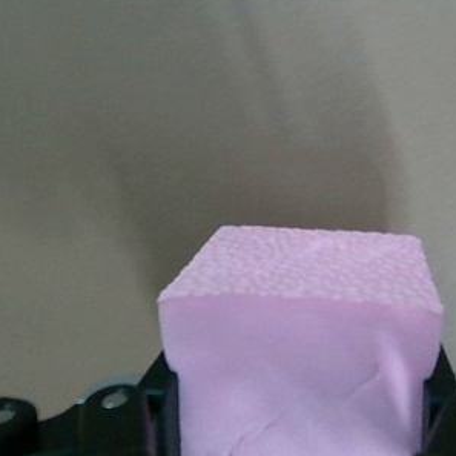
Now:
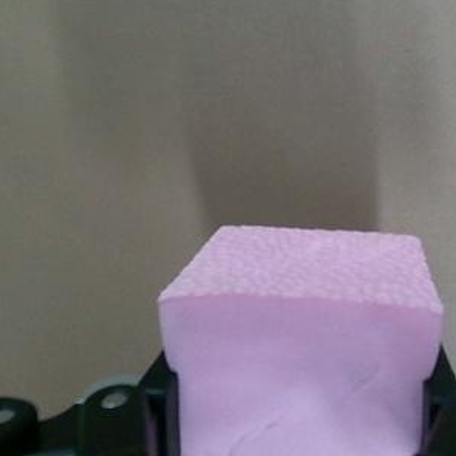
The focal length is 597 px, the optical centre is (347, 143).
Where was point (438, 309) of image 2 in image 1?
moved
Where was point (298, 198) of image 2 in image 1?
out of view
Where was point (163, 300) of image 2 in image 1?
moved
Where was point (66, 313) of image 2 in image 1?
out of view
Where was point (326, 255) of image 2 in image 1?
moved
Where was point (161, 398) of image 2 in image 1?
on the gripper
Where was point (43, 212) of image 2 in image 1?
out of view
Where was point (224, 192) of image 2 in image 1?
out of view
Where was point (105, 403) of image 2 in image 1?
on the gripper
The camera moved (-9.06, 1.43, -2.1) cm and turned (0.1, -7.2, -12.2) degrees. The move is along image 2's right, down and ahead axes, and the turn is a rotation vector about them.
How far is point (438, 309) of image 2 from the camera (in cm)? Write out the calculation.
Match in image 1: it moved, so can't triangulate
Depth by eye ≈ 12.3 cm
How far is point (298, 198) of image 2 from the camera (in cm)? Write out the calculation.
Match in image 1: out of view, so can't triangulate
Depth by eye ≈ 23.6 cm
